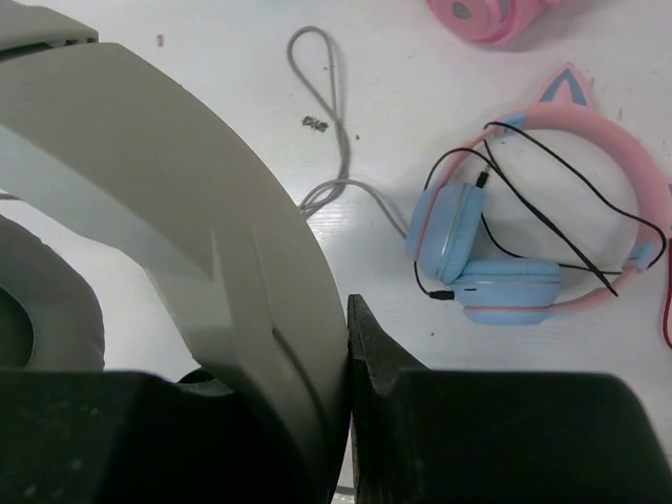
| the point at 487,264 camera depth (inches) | 12.8 |
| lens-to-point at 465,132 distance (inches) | 15.5 |
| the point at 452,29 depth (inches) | 14.4 |
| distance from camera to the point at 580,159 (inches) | 14.5 |
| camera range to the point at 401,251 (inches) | 16.3 |
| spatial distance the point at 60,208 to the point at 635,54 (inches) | 17.7 |
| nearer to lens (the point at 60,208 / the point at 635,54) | point at 60,208 |
